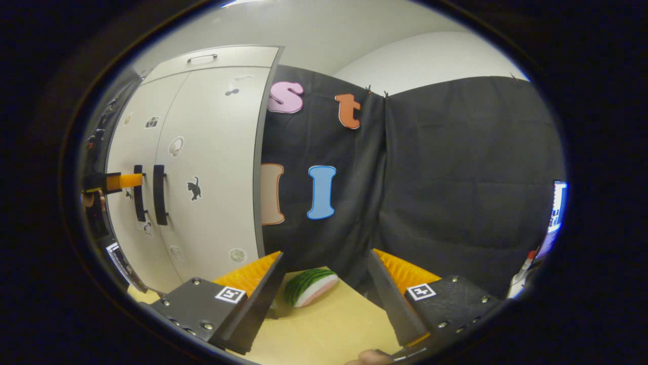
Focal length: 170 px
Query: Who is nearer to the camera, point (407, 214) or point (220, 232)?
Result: point (220, 232)
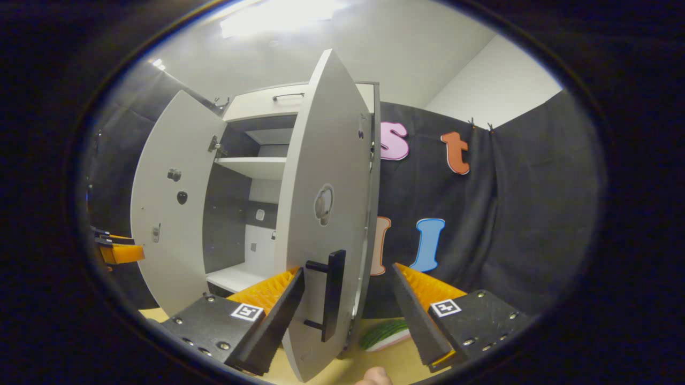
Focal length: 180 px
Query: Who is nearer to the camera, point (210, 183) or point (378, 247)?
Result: point (210, 183)
